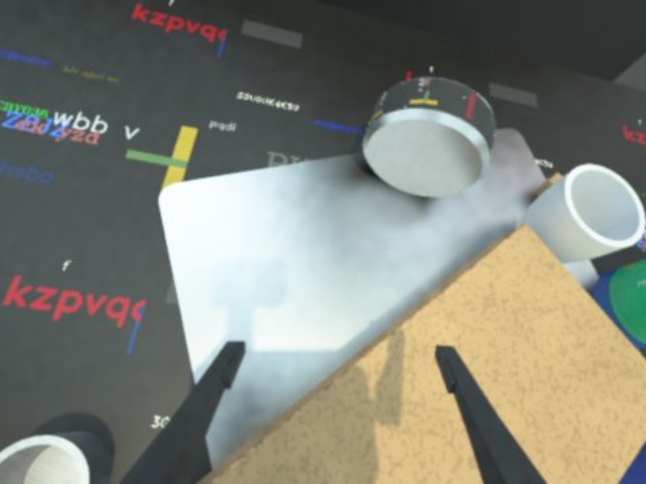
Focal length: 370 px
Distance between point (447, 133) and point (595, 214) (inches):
5.4
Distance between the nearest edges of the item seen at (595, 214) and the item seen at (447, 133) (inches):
1.7
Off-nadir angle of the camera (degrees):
23
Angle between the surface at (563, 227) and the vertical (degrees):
1
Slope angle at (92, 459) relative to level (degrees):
88
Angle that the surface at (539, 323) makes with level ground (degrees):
0
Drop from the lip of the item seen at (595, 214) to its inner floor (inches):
2.4
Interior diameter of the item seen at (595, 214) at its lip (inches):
2.0
